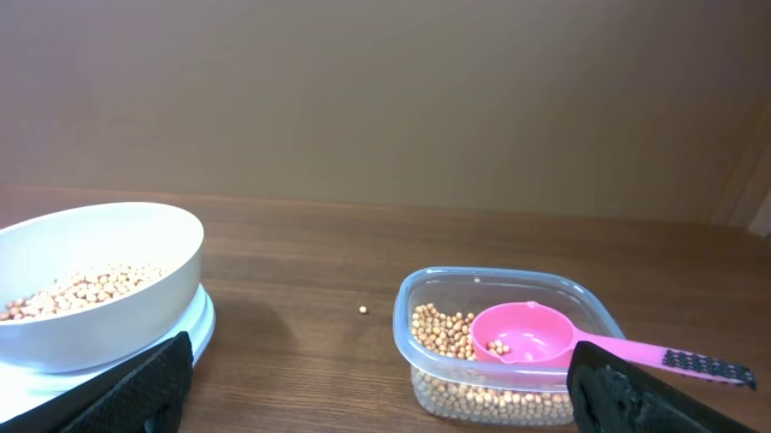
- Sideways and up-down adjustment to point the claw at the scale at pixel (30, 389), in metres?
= left: 0.238 / down: 0.145
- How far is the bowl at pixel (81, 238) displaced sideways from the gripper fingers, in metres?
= left: 0.272
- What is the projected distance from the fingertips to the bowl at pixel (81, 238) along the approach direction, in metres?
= 0.234
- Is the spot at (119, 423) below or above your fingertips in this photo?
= below
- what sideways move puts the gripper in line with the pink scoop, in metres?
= right: 0.116
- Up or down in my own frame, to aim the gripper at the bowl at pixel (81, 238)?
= down
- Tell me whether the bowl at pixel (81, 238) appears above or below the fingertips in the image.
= above
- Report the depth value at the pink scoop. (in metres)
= 0.312
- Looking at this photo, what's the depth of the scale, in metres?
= 0.262
